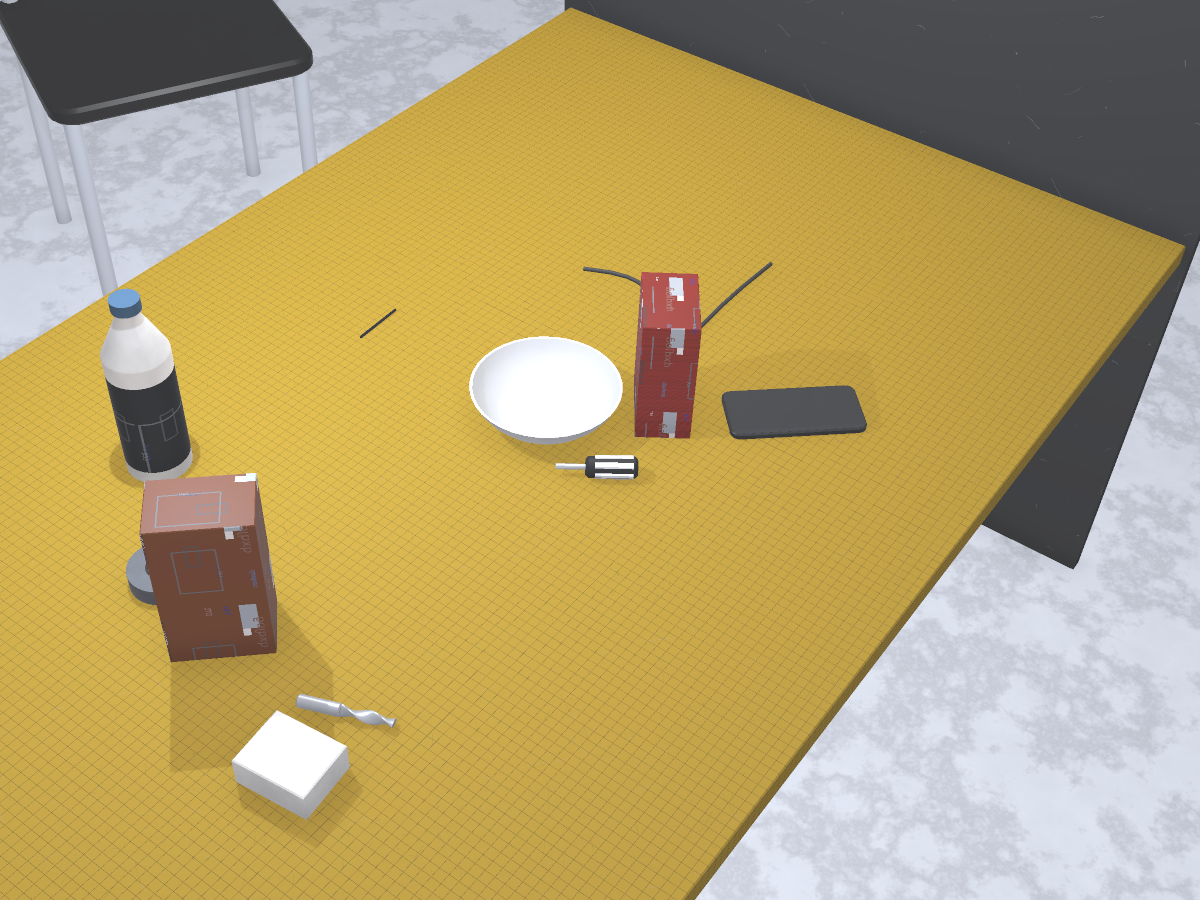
Between the phone @ (793, 412) and the box @ (210, 566), the one that lies farther from the camera is the phone.
Of the two, pixel (805, 102) and pixel (425, 604), the farther is pixel (805, 102).
Relative to the camera, the bowl @ (545, 389) sits at a depth of 1.72 m.
Pixel (165, 610) lies at roughly 1.38 m from the camera.
The segment joining pixel (888, 94) and the box @ (210, 566) has a length of 1.22 m.
